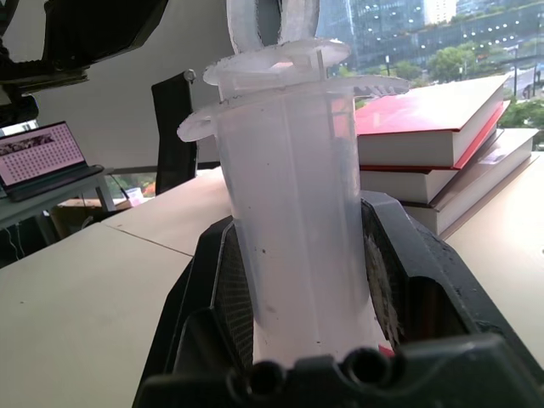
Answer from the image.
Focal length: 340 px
> Can you tell me whether point 462,217 or point 238,229 is closer to the camera?
A) point 238,229
B) point 462,217
A
> Calculate the distance from point 462,217 to point 358,267.
A) 317 mm
B) 157 mm
A
> Can you measure point 327,229 to point 389,87?
A) 78 mm
B) 35 mm
B
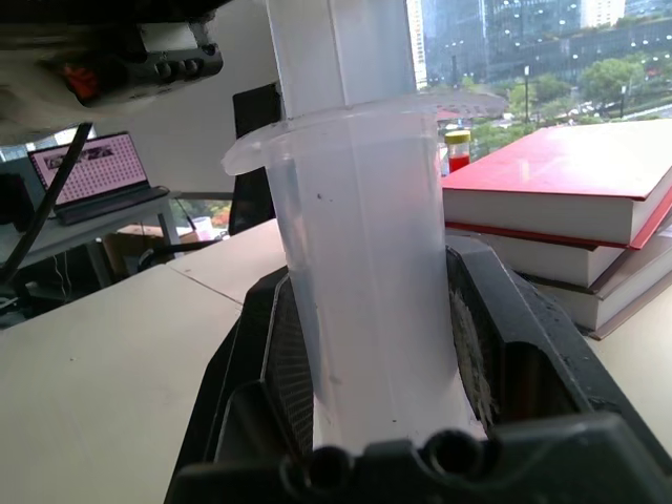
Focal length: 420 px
> Can you tell me whether point 128,39 or point 463,298 is closer to the camera?
A) point 128,39
B) point 463,298
B
> Calculate the distance from point 567,295 to point 205,69.
A) 299 mm
B) 441 mm
C) 202 mm
D) 137 mm
A
> Can you measure point 463,298 to point 286,167?
A) 76 mm
B) 41 mm
C) 22 mm
D) 142 mm
B
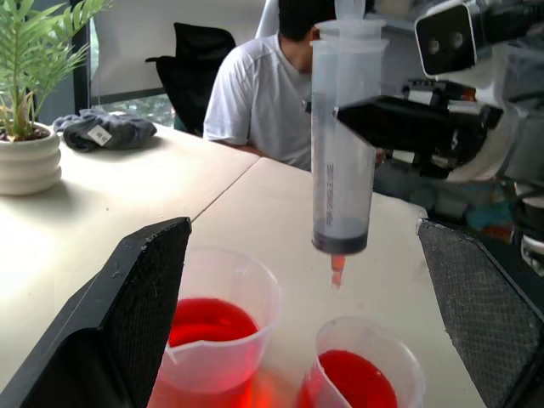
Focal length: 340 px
> Can you tell me whether point 105,216 or point 471,268 is closer to the camera?
A) point 471,268
B) point 105,216
A
> Calculate the distance from point 471,268 to point 292,82.
A) 953 mm
B) 1729 mm
C) 525 mm
D) 3139 mm
A
> Can you measure point 444,167 to point 15,48?
A) 692 mm
B) 434 mm
C) 1104 mm
D) 1761 mm
B
